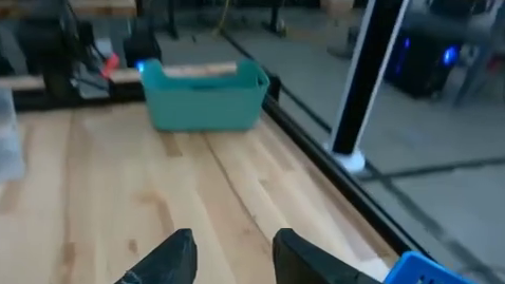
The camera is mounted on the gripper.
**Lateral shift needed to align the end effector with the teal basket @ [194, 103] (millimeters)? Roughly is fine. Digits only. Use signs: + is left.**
30

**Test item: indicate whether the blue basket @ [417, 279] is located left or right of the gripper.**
right

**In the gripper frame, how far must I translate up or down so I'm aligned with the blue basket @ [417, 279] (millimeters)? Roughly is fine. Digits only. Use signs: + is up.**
-125

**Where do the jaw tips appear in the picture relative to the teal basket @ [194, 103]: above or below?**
below

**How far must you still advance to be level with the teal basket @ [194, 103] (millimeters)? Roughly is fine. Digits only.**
447

